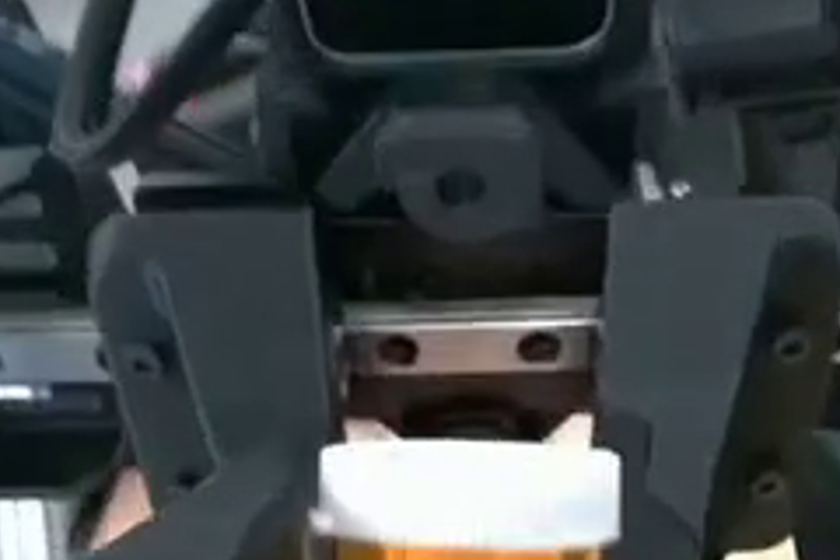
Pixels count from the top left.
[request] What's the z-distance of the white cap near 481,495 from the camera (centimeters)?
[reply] 8.9 centimetres.
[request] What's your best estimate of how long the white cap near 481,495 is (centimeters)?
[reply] 2.5 centimetres.
